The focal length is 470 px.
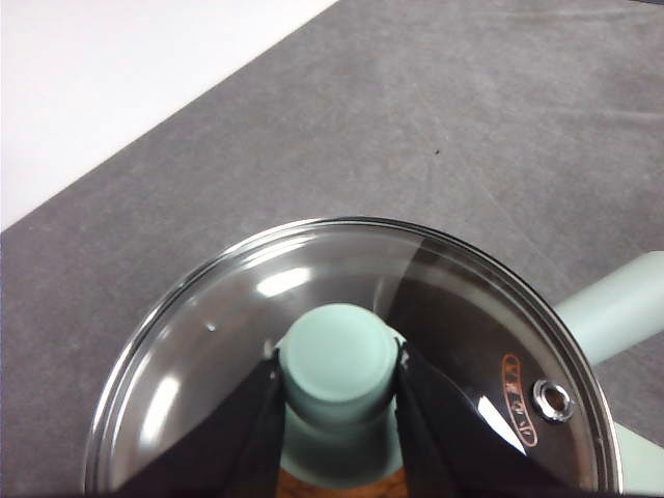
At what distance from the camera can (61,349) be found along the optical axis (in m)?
0.346

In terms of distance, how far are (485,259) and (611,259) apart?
0.694ft

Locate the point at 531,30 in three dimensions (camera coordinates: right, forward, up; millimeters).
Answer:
(229, 566, 262)

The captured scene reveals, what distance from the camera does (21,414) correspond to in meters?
0.317

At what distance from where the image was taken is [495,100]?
1.595 feet

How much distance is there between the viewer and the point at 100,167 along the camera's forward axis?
480 millimetres

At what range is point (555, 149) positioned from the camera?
429 mm

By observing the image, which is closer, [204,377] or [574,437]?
[574,437]

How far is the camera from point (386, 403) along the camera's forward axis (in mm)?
107

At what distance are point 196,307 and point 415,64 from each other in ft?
1.492

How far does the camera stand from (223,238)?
0.400 m

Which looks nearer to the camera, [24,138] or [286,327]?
[286,327]

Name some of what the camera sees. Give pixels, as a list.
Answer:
- glass lid [198, 354]

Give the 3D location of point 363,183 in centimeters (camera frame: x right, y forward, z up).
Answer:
(2.2, 42.7, 6.0)

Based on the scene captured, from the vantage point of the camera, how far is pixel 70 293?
380mm

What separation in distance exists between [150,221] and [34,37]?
178mm

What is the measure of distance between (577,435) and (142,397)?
14.3 centimetres

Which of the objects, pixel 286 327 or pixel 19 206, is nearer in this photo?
pixel 286 327
